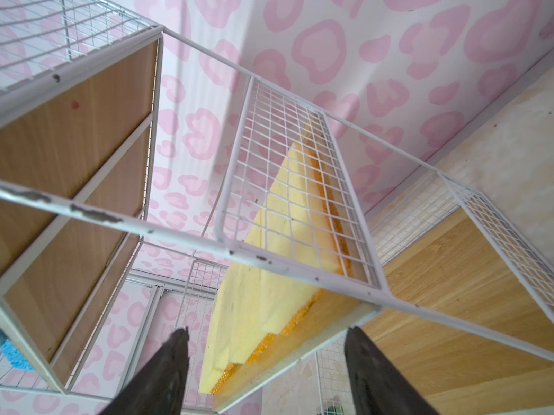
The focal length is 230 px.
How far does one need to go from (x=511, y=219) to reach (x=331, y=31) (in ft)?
0.981

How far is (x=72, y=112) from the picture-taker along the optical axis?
0.378 feet

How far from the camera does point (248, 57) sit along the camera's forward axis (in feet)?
1.071

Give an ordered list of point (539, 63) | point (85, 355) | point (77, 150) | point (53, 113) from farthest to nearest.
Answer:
1. point (539, 63)
2. point (85, 355)
3. point (77, 150)
4. point (53, 113)

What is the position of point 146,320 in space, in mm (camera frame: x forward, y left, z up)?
(716, 414, -335)

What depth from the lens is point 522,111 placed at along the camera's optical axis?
11.85 inches

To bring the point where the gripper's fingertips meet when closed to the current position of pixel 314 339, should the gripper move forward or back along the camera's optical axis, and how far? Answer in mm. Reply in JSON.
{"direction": "forward", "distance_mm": 34}

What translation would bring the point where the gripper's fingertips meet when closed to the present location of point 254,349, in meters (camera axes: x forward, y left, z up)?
(0.083, 0.012, -0.051)

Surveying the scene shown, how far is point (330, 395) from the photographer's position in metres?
0.450

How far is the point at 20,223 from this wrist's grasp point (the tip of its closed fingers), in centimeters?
12.3

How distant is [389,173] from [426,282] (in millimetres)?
200

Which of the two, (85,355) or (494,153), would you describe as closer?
(85,355)

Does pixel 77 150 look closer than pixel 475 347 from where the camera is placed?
Yes

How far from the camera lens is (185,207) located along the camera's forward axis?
556 mm

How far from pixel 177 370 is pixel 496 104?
476mm

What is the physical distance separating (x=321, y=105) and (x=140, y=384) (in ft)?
1.245

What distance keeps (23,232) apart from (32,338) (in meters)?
0.084

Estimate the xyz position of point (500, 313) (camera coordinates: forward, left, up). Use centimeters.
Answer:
(25.2, -23.0, -10.2)

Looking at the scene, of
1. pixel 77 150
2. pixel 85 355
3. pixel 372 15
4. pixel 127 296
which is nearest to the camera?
pixel 77 150

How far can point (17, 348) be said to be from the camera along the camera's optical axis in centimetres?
13.7

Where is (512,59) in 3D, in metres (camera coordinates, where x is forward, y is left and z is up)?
(0.318, -0.303, 0.179)

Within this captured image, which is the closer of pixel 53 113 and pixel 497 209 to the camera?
pixel 53 113

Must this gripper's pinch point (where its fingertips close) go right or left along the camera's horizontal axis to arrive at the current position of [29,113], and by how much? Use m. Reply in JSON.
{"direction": "left", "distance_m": 0.095}

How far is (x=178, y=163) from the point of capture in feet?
1.521

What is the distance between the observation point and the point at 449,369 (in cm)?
27.8

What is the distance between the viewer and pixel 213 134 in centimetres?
41.4

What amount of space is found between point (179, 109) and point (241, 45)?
14.4 centimetres
